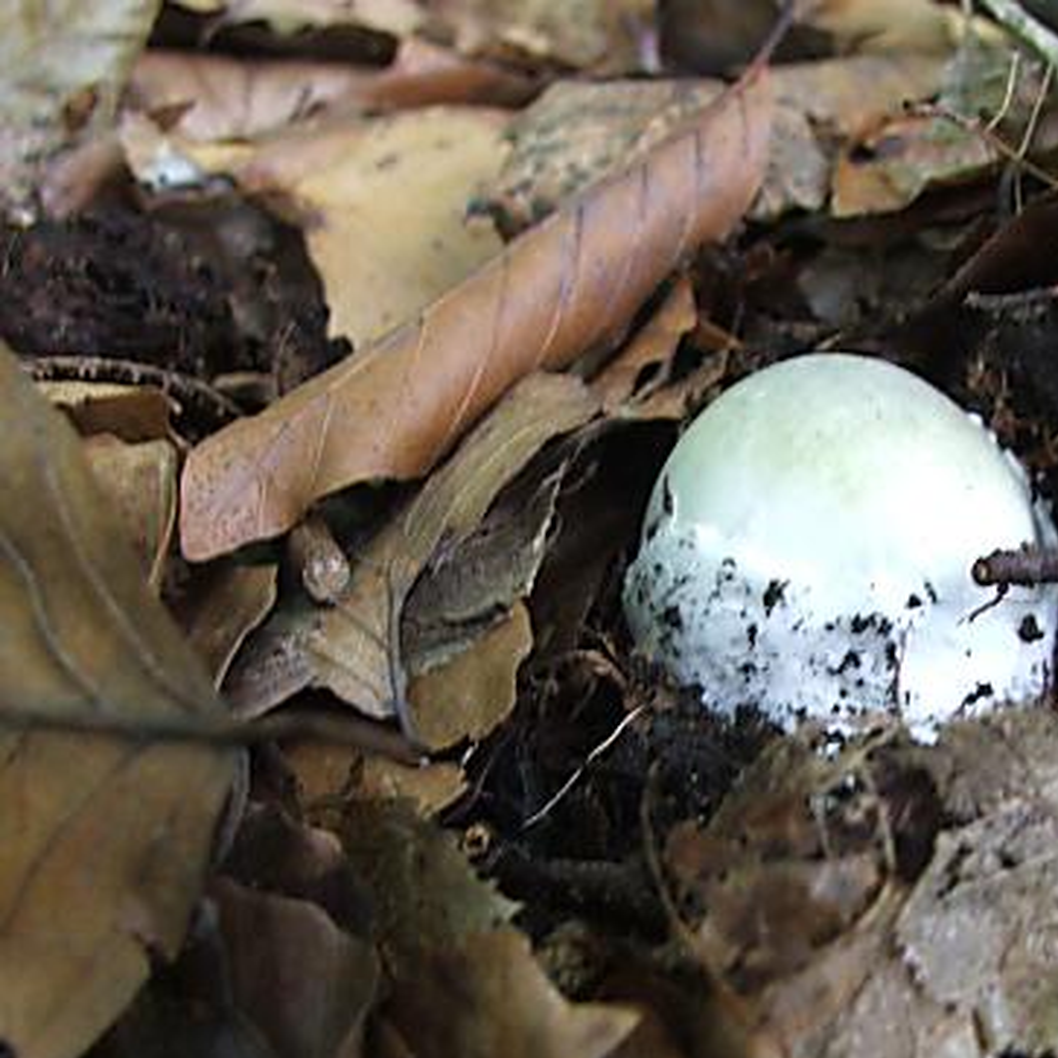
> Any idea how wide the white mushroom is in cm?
Looks like 3.6 cm.
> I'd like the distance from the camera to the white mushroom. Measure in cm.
22.1 cm.
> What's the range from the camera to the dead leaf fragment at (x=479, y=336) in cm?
I'd estimate 24.6 cm.
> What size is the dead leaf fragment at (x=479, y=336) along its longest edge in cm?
I'd say 6.9 cm.
